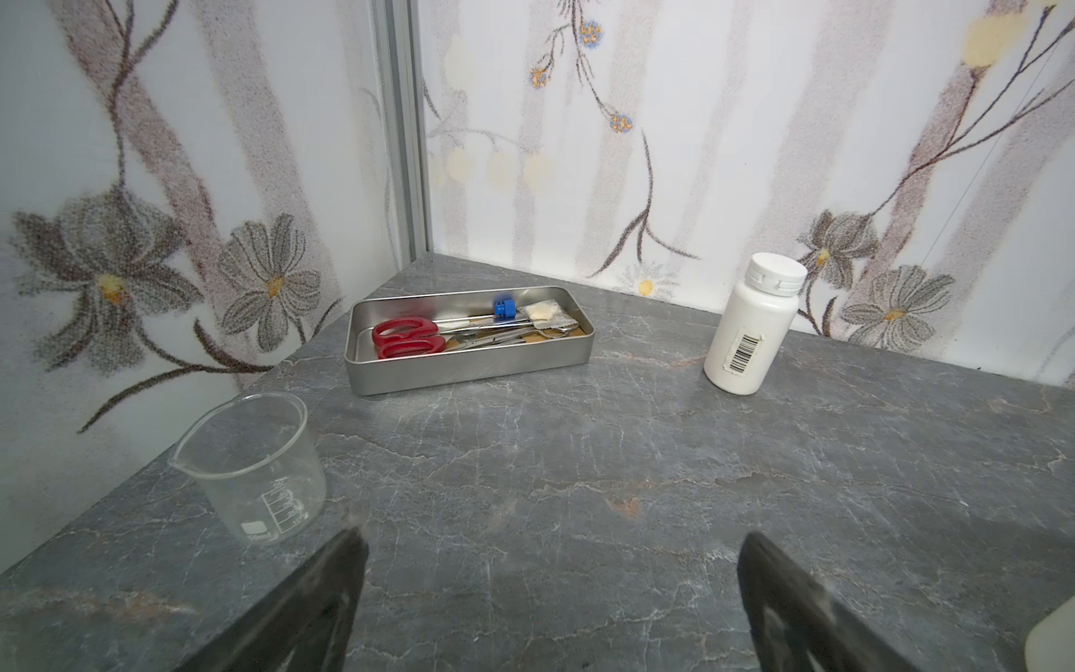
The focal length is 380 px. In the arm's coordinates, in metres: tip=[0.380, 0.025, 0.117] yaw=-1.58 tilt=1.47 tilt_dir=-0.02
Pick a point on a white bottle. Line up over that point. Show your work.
White bottle: at (751, 325)
Going straight down, the gripper lands: below the image
Offset right in the image ≈ 0.170 m
Offset up in the image ≈ 0.204 m
Image right, in the arm's axes = (cos(yaw), sin(yaw)) = (cos(-1.58), sin(-1.58)) = (-0.009, -1.000)
Image up, in the arm's axes = (-sin(yaw), cos(yaw)) = (1.000, -0.009)
Move = offset right * image right + offset up * image up = 0.170 * (-0.009, -1.000) + 0.204 * (1.000, -0.009) = (0.202, -0.172) m
Goal = tip + move = (0.380, 0.025) + (0.202, -0.172) = (0.582, -0.147) m
Distance to move = sqrt(0.202^2 + (-0.172)^2) = 0.265 m
Lined up before moving (within 0.02 m)? 0.265 >= 0.02, so no
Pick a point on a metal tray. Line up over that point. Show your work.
Metal tray: at (465, 367)
Going straight down, the gripper lands: below the image
Offset right in the image ≈ -0.054 m
Offset up in the image ≈ 0.182 m
Image right, in the arm's axes = (cos(yaw), sin(yaw)) = (cos(-1.58), sin(-1.58)) = (-0.009, -1.000)
Image up, in the arm's axes = (-sin(yaw), cos(yaw)) = (1.000, -0.009)
Move = offset right * image right + offset up * image up = -0.054 * (-0.009, -1.000) + 0.182 * (1.000, -0.009) = (0.182, 0.052) m
Goal = tip + move = (0.380, 0.025) + (0.182, 0.052) = (0.562, 0.077) m
Distance to move = sqrt(0.182^2 + 0.052^2) = 0.189 m
Lined up before moving (within 0.02 m)? 0.189 >= 0.02, so no
